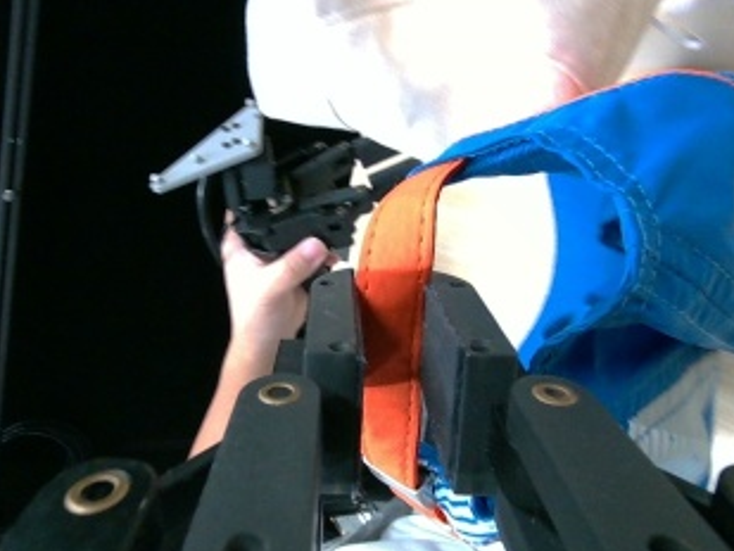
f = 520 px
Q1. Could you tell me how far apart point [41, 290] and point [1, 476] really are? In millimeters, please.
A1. 440 mm.

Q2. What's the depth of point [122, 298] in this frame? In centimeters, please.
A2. 112.0 cm.

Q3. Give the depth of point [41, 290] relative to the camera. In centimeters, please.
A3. 103.1 cm.

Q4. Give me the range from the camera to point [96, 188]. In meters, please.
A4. 1.027 m.

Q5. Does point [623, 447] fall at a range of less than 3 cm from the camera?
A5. No.

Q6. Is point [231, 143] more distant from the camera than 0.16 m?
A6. Yes.

